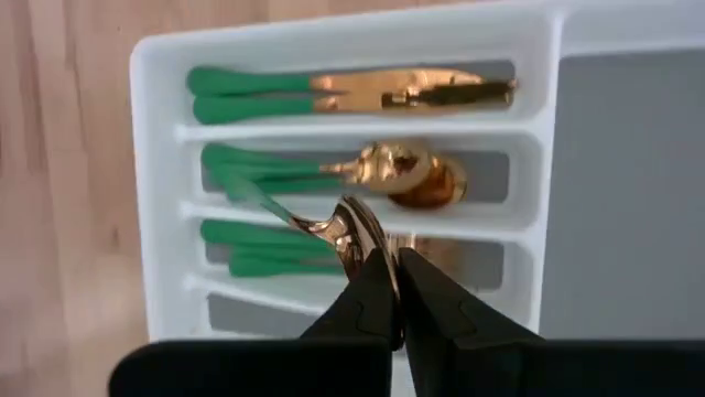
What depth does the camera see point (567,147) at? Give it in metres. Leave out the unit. 0.216
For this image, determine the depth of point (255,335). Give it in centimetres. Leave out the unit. 28.0
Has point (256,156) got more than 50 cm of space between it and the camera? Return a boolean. false
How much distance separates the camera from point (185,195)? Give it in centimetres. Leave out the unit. 27.6
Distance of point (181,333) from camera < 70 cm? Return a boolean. true
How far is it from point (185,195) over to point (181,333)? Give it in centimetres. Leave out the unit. 11.1
